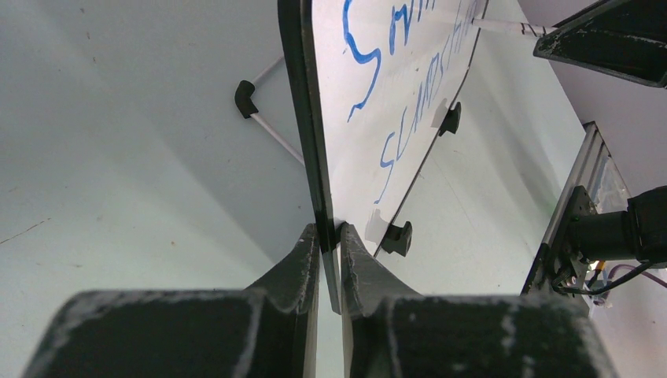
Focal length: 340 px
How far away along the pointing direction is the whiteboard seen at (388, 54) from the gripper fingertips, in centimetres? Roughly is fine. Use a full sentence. The approach depth from the fingertips to the whiteboard seen at (388, 54) is about 4 centimetres.
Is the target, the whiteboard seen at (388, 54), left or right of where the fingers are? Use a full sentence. In the photo, the whiteboard seen at (388, 54) is found to the right of the gripper.
